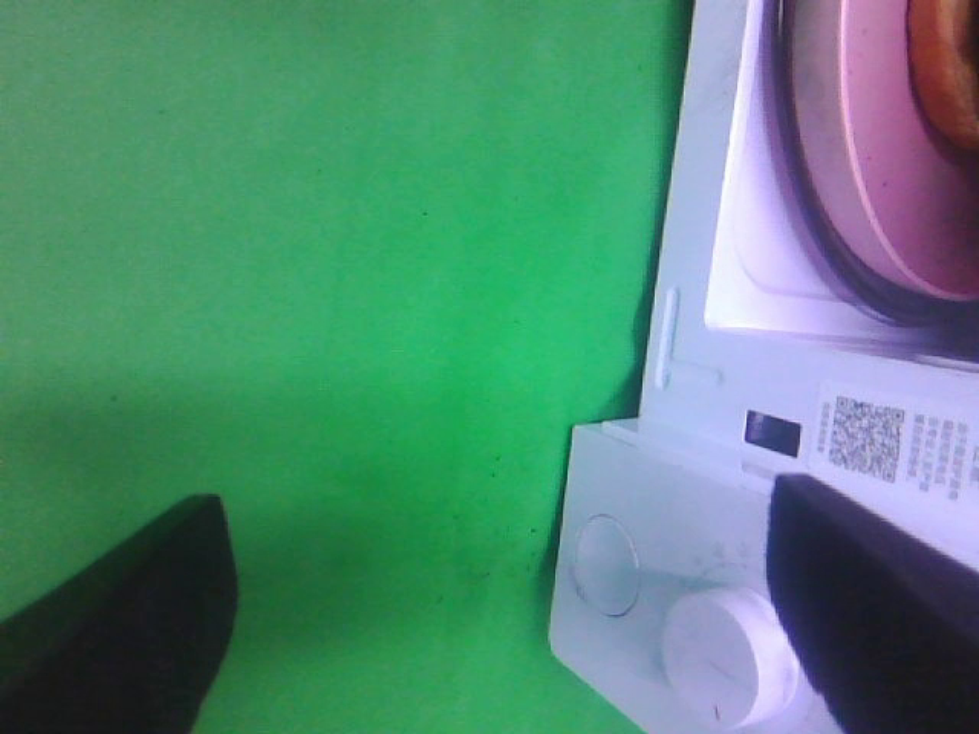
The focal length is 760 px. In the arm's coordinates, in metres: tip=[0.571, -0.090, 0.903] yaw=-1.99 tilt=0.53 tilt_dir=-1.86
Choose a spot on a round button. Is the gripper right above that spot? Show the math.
Round button: pixel (604, 563)
Going straight down, the gripper lands at: (237, 311)
Error right in the picture ≈ 0.110 m
Error up in the picture ≈ -0.095 m
Picture right, in the arm's axes = (cos(yaw), sin(yaw)) = (cos(-1.99), sin(-1.99)) = (-0.407, -0.913)
Picture up, in the arm's axes = (-sin(yaw), cos(yaw)) = (0.913, -0.407)
Move = error right × picture right + error up × picture up = 0.110 × (-0.407, -0.913) + (-0.095) × (0.913, -0.407) = (-0.132, -0.062) m
Goal = tip + move = (0.571, -0.090) + (-0.132, -0.062) = (0.439, -0.152) m
Distance to move = √((-0.132)² + (-0.062)²) = 0.146 m
Lined up (within 0.02 m)? 0.146 ≥ 0.02, so no
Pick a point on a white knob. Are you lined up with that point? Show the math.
White knob: pixel (733, 650)
Going straight down, the gripper lands at: (237, 311)
Error right in the picture ≈ 0.096 m
Error up in the picture ≈ -0.078 m
Picture right, in the arm's axes = (cos(yaw), sin(yaw)) = (cos(-1.99), sin(-1.99)) = (-0.407, -0.913)
Picture up, in the arm's axes = (-sin(yaw), cos(yaw)) = (0.913, -0.407)
Move = error right × picture right + error up × picture up = 0.096 × (-0.407, -0.913) + (-0.078) × (0.913, -0.407) = (-0.110, -0.056) m
Goal = tip + move = (0.571, -0.090) + (-0.110, -0.056) = (0.461, -0.146) m
Distance to move = √((-0.110)² + (-0.056)²) = 0.123 m
Lined up (within 0.02 m)? 0.123 ≥ 0.02, so no
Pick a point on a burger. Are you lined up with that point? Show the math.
Burger: pixel (949, 60)
Going straight down, the gripper lands at: (237, 311)
Error right in the picture ≈ 0.250 m
Error up in the picture ≈ 0.084 m
Picture right, in the arm's axes = (cos(yaw), sin(yaw)) = (cos(-1.99), sin(-1.99)) = (-0.407, -0.913)
Picture up, in the arm's axes = (-sin(yaw), cos(yaw)) = (0.913, -0.407)
Move = error right × picture right + error up × picture up = 0.250 × (-0.407, -0.913) + 0.084 × (0.913, -0.407) = (-0.025, -0.262) m
Goal = tip + move = (0.571, -0.090) + (-0.025, -0.262) = (0.546, -0.352) m
Distance to move = √((-0.025)² + (-0.262)²) = 0.263 m
Lined up (within 0.02 m)? 0.263 ≥ 0.02, so no
